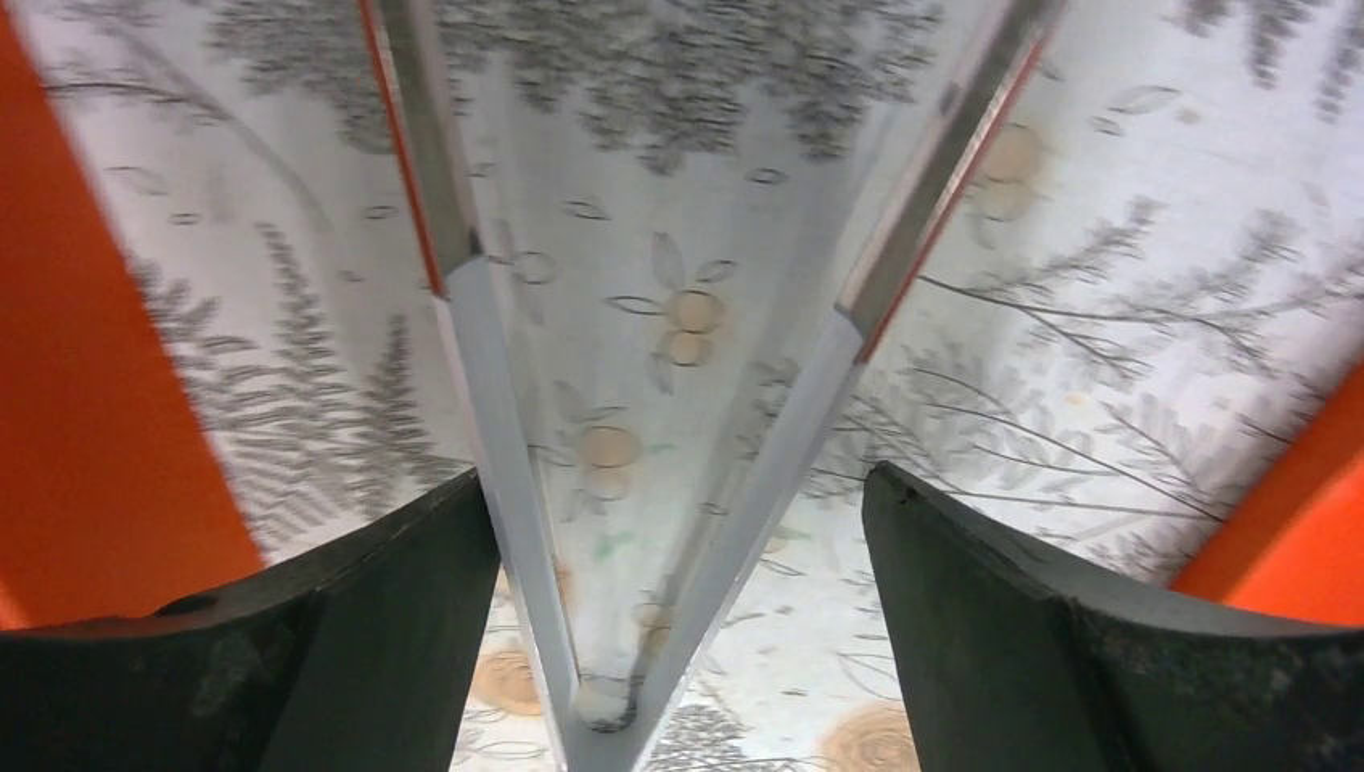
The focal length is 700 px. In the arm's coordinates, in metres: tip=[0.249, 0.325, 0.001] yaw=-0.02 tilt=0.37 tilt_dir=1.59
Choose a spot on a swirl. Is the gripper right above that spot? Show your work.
Swirl: at (879, 722)
Spot straight below the gripper: (685, 470)
Gap right in the image ≈ 0.053 m
Gap up in the image ≈ -0.085 m
Image right, in the arm's axes = (cos(yaw), sin(yaw)) = (cos(-0.02), sin(-0.02)) = (1.000, -0.020)
Image up, in the arm's axes = (-sin(yaw), cos(yaw)) = (0.020, 1.000)
Move = gap right · image right + gap up · image up = 0.053 · (1.000, -0.020) + (-0.085) · (0.020, 1.000) = (0.051, -0.086) m
Target = tip + move = (0.249, 0.325) + (0.051, -0.086) = (0.300, 0.239) m
Length of the move = √(0.051² + (-0.086)²) = 0.100 m
Lined up (within 0.02 m)? 0.100 ≥ 0.02, so no
